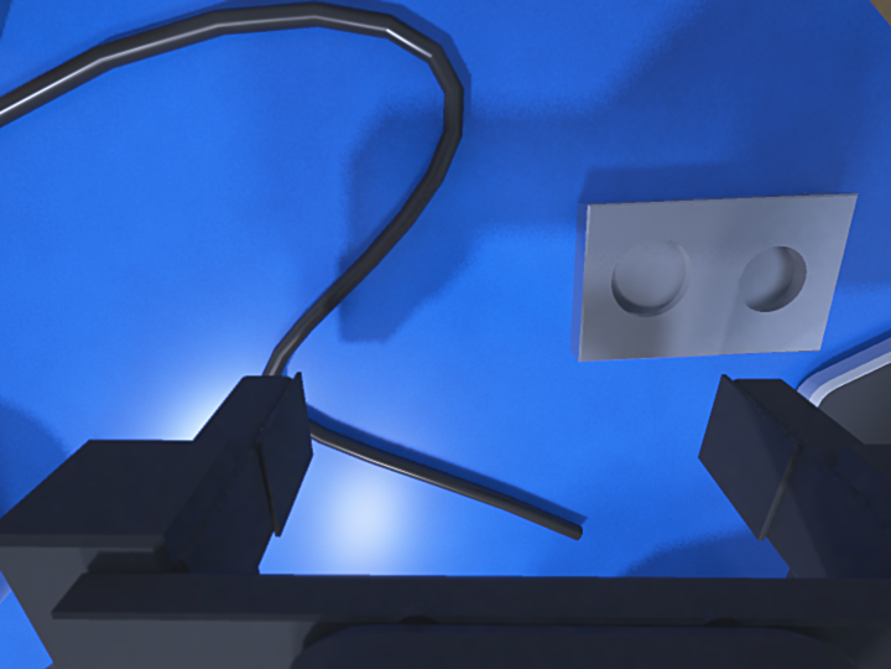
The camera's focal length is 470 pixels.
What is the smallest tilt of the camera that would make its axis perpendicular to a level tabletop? Approximately 19°.
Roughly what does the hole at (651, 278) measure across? Approximately 2 centimetres.
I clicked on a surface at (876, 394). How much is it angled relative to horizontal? Approximately 0°.
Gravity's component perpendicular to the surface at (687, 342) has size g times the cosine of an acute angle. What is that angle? Approximately 0°.
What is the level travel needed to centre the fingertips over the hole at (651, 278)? Approximately 5 centimetres.
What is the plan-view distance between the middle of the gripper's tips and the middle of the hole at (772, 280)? Approximately 8 centimetres.
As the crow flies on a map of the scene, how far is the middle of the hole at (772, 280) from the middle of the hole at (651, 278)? Approximately 3 centimetres.
